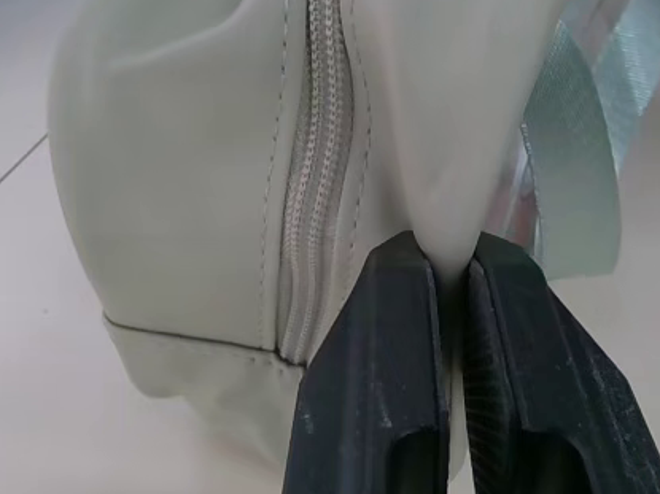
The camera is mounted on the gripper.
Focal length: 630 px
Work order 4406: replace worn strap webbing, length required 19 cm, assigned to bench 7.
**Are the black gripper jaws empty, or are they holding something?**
The jaws are holding a pinched fold of pale material.

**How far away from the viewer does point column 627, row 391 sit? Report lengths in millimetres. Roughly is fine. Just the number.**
64

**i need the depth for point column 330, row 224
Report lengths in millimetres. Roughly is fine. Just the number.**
107

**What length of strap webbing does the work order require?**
19 cm

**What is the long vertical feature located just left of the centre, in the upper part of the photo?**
A zipper

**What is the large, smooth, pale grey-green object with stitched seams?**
It appears to be a soft bag or pouch.

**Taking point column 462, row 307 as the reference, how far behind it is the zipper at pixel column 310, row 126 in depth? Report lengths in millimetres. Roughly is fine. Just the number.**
20

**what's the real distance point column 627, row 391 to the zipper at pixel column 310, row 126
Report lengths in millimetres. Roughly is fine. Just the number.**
63

